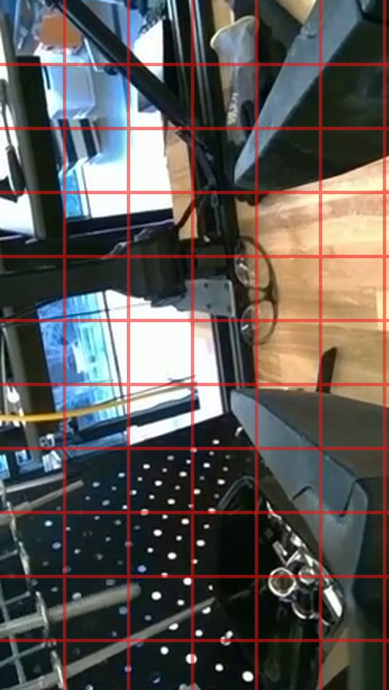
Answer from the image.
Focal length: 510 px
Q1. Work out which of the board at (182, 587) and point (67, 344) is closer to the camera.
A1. The board at (182, 587).

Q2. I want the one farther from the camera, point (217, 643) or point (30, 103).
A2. Point (30, 103).

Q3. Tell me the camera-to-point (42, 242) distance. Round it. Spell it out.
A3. Eighty-eight centimetres.

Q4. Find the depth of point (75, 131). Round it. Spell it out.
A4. Three hundred centimetres.

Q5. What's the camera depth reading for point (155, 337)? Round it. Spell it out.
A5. Two hundred eighty-two centimetres.

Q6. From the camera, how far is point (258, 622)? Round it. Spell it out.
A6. Thirty-two centimetres.

